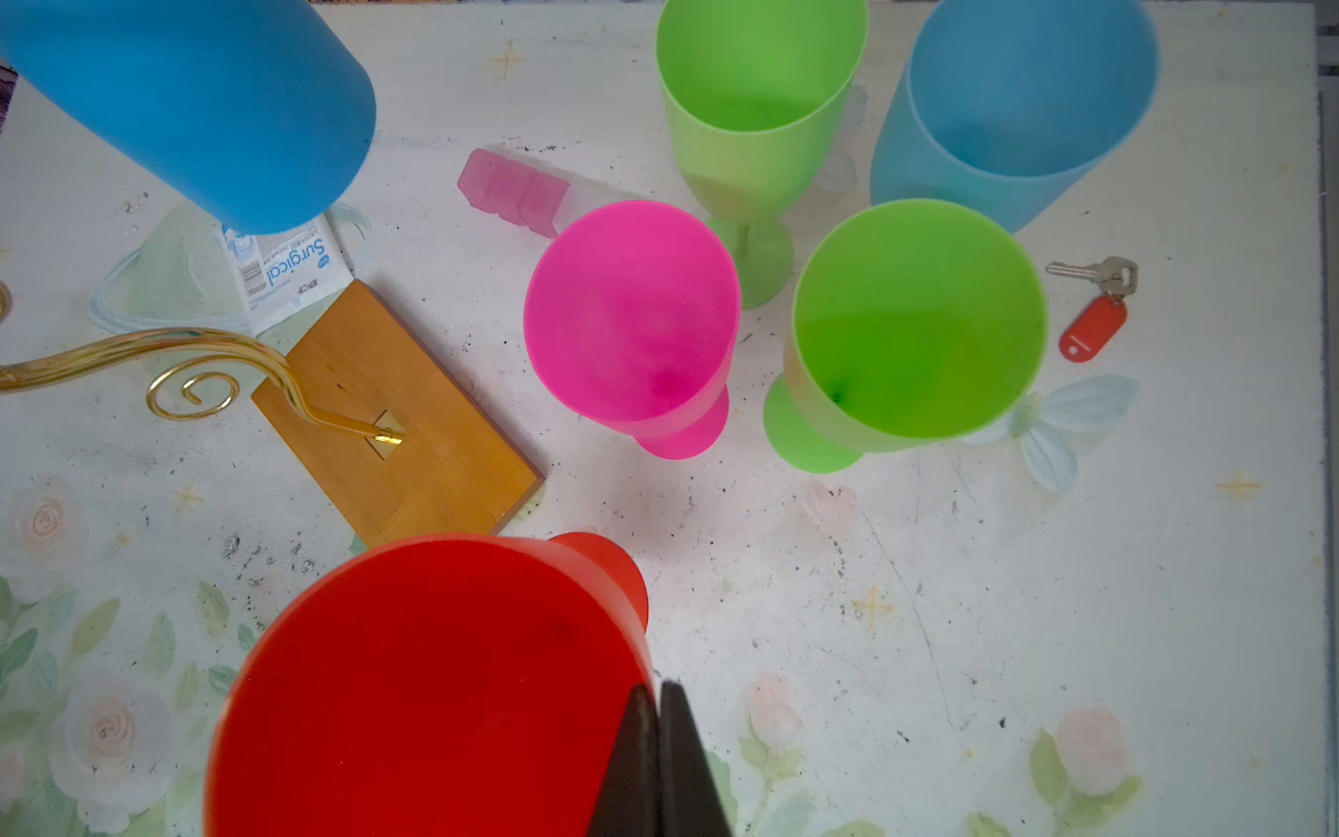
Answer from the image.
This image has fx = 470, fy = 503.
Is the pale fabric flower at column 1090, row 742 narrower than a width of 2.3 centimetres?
No
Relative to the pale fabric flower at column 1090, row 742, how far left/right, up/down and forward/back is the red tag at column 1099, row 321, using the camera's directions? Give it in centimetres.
Right by 3.0 centimetres; up by 24.1 centimetres; forward by 2.6 centimetres
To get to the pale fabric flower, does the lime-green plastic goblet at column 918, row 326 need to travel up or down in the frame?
Down
